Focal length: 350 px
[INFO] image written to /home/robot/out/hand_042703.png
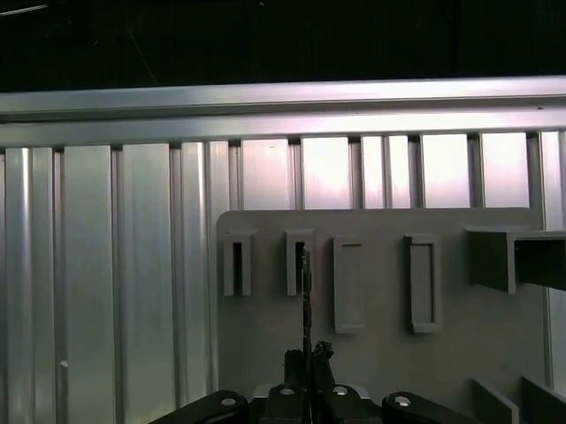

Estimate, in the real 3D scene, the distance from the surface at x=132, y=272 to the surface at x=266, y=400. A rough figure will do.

approx 156 mm

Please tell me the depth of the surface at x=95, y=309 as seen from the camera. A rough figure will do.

228 mm.

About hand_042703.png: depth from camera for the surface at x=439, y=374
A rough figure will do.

The camera is 220 mm from the surface at x=439, y=374.

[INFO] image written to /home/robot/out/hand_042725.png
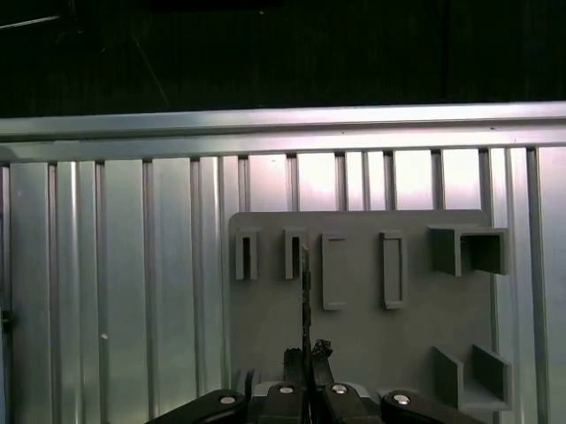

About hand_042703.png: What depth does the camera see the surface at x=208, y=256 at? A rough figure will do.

Roughly 228 mm from the viewpoint.

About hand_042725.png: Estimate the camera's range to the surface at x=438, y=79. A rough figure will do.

The surface at x=438, y=79 sits about 1073 mm away.

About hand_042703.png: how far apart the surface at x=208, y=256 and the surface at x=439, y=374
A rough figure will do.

I get 166 mm.

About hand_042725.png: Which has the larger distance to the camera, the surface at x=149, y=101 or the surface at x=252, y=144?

The more distant is the surface at x=149, y=101.

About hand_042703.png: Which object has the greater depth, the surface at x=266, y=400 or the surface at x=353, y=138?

The surface at x=353, y=138 is deeper.

